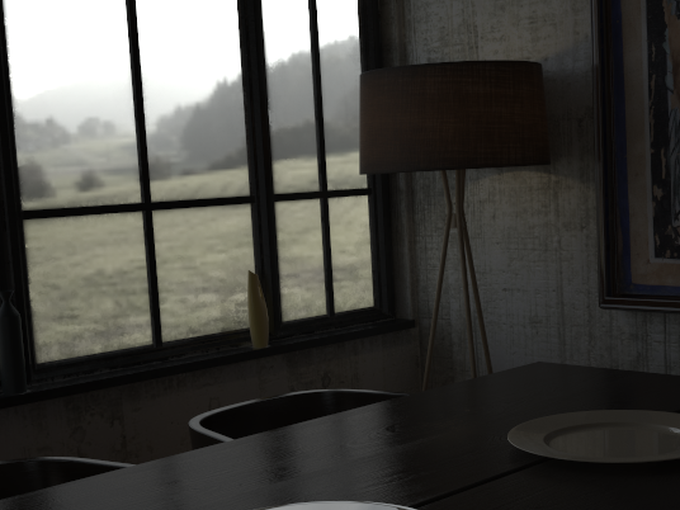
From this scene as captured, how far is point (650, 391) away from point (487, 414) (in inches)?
20.9

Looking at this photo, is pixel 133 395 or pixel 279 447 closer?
pixel 279 447

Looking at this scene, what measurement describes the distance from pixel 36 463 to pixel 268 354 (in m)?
1.70

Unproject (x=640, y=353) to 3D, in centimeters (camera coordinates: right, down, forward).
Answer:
(118, 39, 436)

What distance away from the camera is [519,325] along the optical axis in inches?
188

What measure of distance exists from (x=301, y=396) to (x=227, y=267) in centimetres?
112

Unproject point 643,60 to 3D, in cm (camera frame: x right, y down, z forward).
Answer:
(113, -72, 418)

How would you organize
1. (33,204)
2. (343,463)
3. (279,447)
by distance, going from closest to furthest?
1. (343,463)
2. (279,447)
3. (33,204)

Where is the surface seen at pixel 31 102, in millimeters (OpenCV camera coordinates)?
(-1074, -530, 4001)

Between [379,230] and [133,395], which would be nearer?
[133,395]

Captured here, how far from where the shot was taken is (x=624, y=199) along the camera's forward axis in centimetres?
428

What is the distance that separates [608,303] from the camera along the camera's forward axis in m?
4.30

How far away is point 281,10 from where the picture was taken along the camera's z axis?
477 centimetres

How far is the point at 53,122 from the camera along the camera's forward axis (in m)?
4.06

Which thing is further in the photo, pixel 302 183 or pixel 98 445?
pixel 302 183

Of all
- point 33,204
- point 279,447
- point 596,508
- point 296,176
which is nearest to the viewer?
point 596,508

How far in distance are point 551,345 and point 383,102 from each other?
128 cm

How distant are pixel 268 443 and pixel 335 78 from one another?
2456 mm

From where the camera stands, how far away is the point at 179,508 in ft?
7.72

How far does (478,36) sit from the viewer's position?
4.81m

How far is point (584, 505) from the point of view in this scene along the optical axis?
2.19m

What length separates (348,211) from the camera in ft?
16.6

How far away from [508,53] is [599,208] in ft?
2.72
